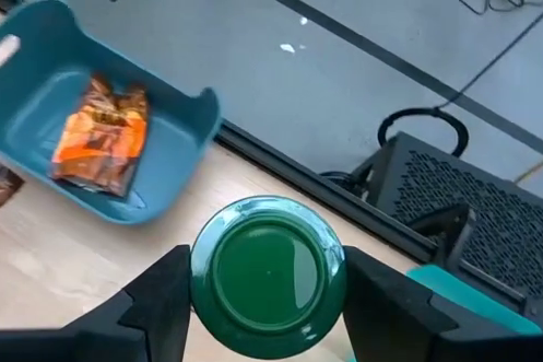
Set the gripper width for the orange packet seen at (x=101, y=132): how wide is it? around 0.078m
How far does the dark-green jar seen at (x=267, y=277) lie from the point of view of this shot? around 0.093m
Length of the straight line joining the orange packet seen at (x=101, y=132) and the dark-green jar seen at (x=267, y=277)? around 0.298m
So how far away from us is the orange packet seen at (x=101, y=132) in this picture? around 0.343m
